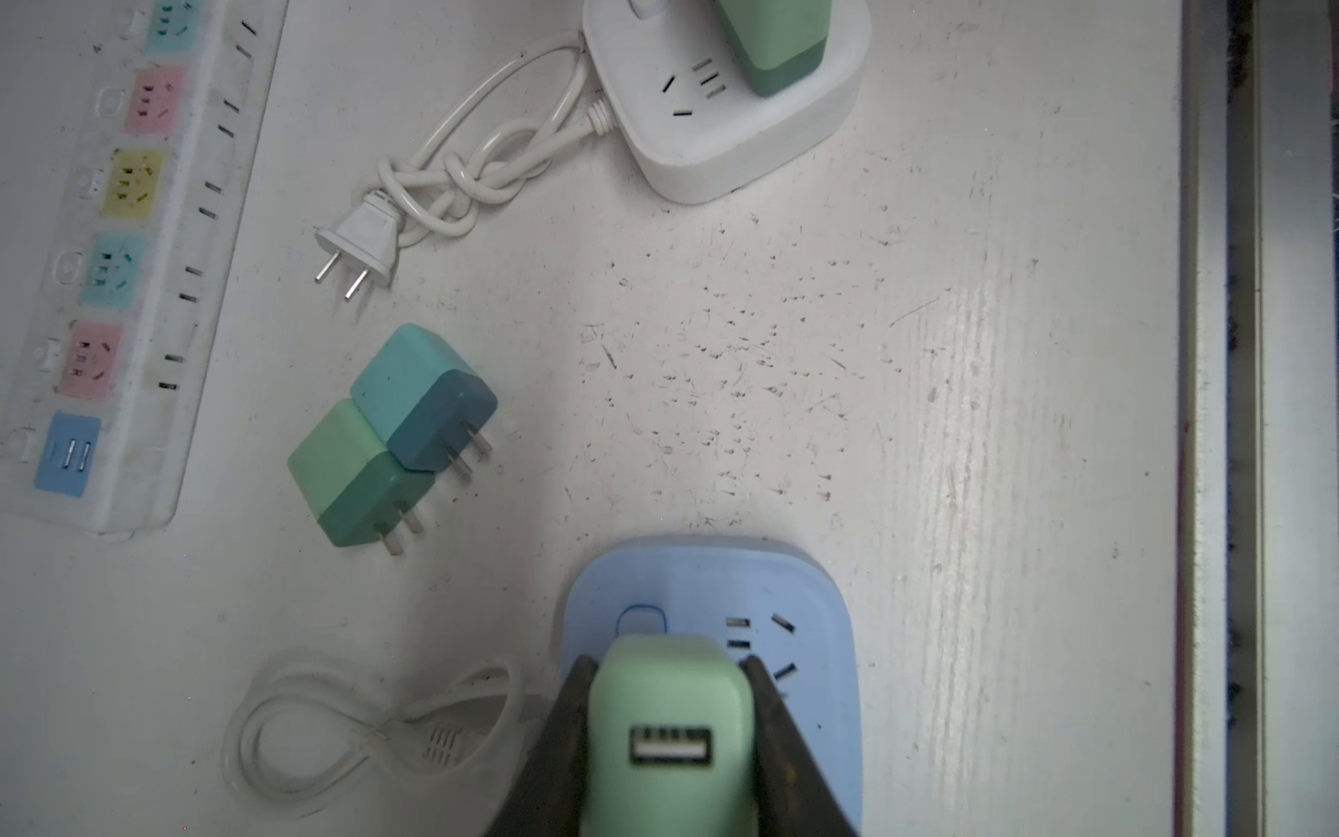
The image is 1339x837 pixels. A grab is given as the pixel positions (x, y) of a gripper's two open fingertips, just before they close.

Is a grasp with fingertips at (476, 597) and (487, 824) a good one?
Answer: Yes

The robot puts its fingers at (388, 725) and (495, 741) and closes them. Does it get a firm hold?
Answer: No

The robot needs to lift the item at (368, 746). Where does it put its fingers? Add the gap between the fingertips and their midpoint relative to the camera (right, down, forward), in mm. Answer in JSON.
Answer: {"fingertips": [[423, 669], [459, 800]], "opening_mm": 49, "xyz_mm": [-91, 123, 190]}

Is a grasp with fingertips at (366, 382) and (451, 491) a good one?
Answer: Yes

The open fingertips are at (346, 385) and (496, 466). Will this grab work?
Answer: Yes

